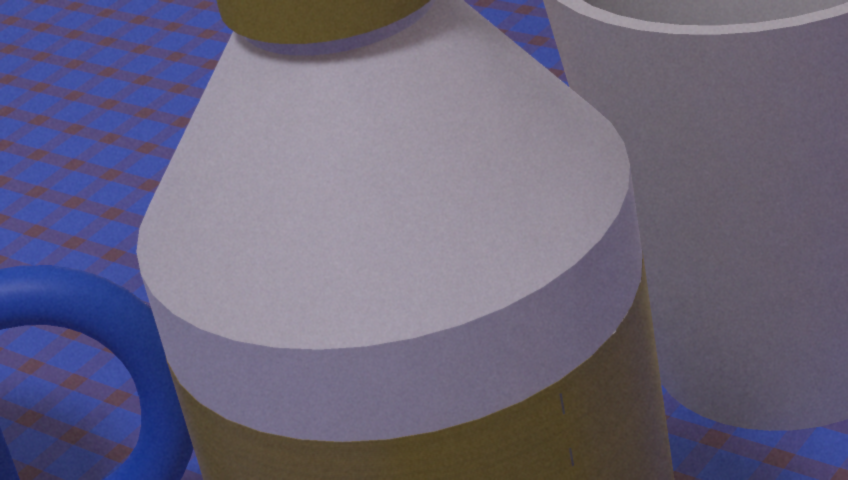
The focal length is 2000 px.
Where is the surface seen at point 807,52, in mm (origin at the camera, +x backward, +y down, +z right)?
(-320, -30, 61)

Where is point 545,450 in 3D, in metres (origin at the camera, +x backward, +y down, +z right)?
(-0.259, 0.027, 0.016)

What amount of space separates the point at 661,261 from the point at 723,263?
13 mm

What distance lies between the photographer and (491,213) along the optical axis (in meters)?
0.247

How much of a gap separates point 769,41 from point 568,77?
48mm

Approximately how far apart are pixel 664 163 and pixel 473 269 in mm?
104

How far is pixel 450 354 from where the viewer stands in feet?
0.807

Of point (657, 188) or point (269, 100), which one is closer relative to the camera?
point (269, 100)

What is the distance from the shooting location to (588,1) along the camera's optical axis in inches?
14.62

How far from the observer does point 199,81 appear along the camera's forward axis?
1.756 feet

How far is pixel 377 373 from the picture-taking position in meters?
0.246

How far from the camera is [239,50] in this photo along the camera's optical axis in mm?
254

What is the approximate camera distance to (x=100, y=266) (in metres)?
0.466

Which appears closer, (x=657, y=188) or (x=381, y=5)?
(x=381, y=5)

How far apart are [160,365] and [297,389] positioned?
0.299 feet

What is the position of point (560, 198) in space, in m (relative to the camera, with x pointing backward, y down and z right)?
(-0.253, -0.005, 0.017)

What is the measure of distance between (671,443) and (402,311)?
0.480 ft

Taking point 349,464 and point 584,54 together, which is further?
point 584,54

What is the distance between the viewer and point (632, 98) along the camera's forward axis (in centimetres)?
33.6

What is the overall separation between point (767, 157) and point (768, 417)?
6.3cm

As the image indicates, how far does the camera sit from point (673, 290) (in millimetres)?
363
